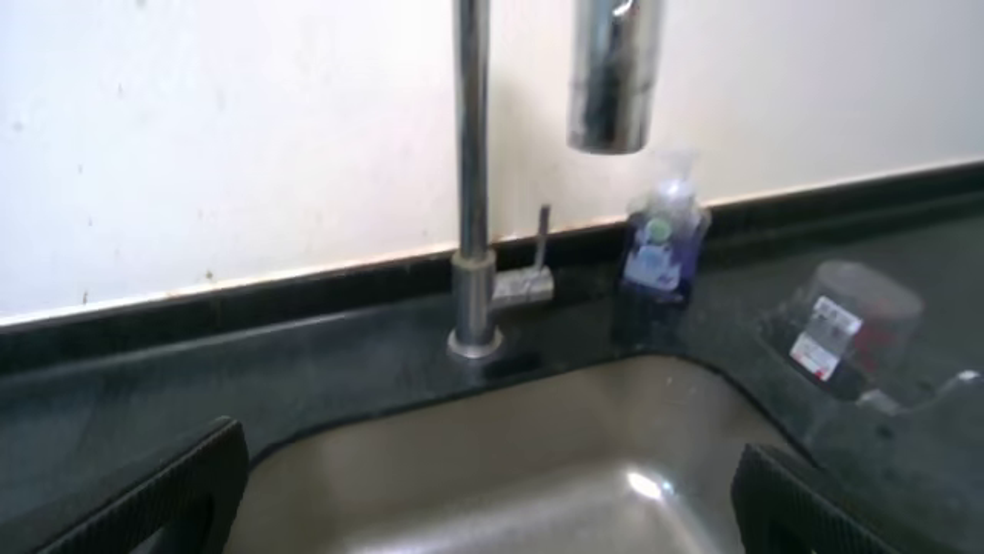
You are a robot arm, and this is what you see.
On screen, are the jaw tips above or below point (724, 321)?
In the camera image, the jaw tips are below point (724, 321).
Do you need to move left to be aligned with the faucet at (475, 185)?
Yes
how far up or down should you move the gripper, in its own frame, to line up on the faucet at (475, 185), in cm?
In the gripper frame, the vertical correction needed to align with the faucet at (475, 185) is 4.0 centimetres down.
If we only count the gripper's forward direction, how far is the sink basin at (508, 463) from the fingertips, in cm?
28.1 centimetres forward.
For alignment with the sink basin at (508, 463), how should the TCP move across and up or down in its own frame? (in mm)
The in-plane displacement from the gripper axis to the sink basin at (508, 463) amounts to 12 millimetres to the right and 316 millimetres down.
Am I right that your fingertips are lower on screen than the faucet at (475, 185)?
Yes.
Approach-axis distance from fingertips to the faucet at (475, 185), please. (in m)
Estimated 0.300 metres.
